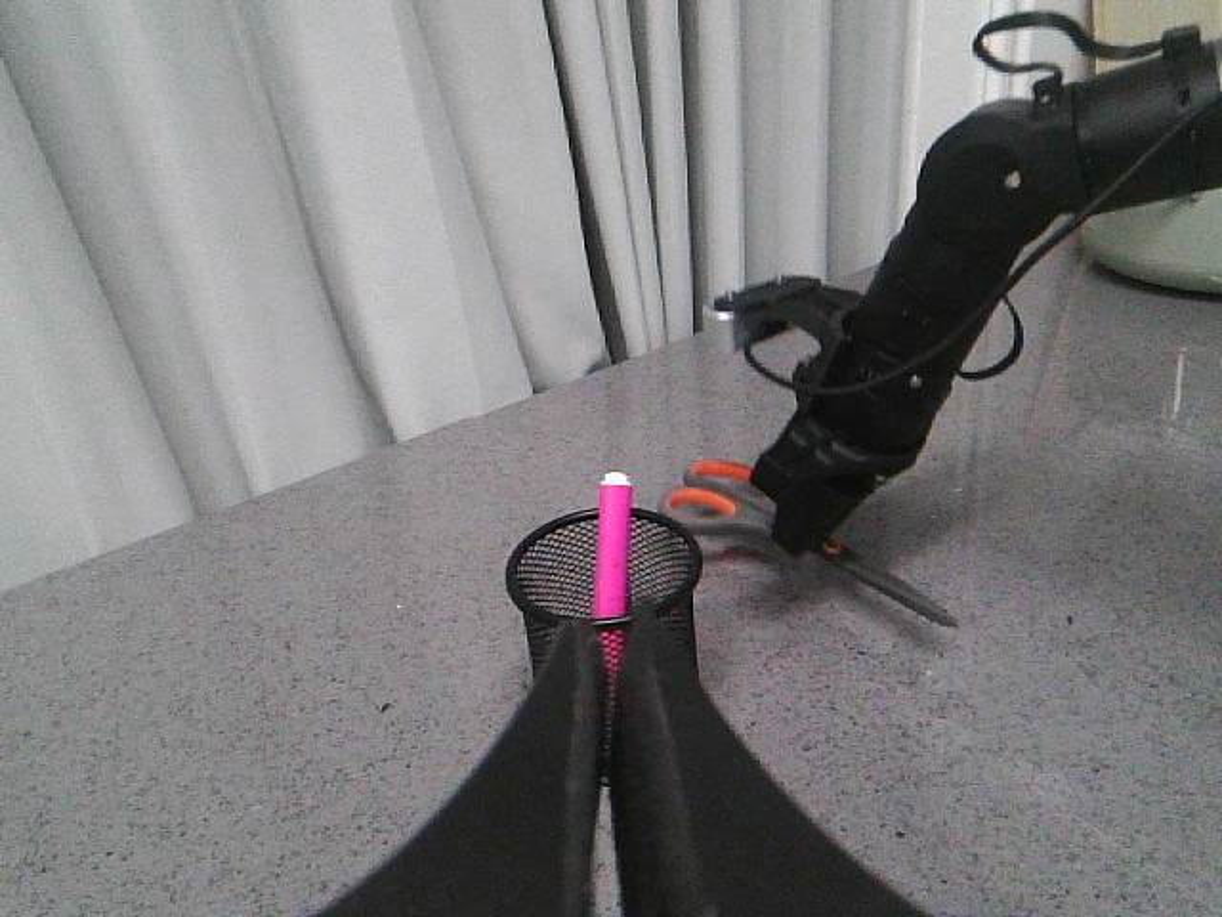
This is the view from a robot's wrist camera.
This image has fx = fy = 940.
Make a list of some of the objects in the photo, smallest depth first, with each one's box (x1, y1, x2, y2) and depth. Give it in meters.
- pink marker: [592, 472, 634, 697]; 0.420 m
- black mesh pen cup: [506, 508, 703, 674]; 0.438 m
- white curtain: [0, 0, 1023, 588]; 0.627 m

